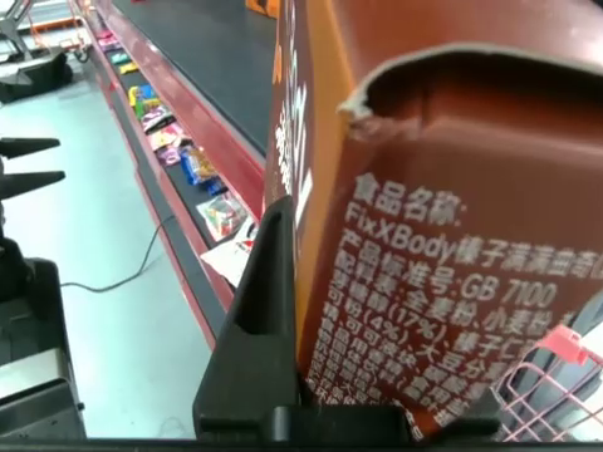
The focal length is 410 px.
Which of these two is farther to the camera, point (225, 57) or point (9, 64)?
point (9, 64)

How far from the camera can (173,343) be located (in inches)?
49.49

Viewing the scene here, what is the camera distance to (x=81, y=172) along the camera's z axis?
208.4cm

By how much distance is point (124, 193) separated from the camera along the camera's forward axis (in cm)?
190.5

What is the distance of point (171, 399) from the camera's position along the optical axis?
3.667 feet

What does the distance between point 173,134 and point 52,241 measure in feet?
2.925

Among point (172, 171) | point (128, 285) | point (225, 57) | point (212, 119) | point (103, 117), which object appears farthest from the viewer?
point (103, 117)

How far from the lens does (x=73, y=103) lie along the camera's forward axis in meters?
2.813

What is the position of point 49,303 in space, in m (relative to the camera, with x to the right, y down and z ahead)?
(-0.356, 0.110, 0.566)

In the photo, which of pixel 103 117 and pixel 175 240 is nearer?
pixel 175 240

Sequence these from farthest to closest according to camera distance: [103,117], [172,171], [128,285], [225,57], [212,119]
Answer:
[103,117], [128,285], [172,171], [225,57], [212,119]

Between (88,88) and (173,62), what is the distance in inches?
117.24

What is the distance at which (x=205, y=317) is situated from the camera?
115.4 cm

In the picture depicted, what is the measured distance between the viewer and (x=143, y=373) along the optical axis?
1.190 meters

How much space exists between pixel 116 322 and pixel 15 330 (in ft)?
2.839

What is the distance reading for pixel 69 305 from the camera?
4.655 feet

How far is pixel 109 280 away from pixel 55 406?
1.085 metres

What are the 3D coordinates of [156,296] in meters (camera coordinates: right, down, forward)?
(-0.503, 0.247, 1.406)

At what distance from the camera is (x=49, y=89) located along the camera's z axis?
10.050ft

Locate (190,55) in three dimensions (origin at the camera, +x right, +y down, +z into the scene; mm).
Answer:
(-146, -223, 532)

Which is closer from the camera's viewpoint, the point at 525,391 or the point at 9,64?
the point at 525,391

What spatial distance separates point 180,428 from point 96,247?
0.890 metres

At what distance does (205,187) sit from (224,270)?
0.314m
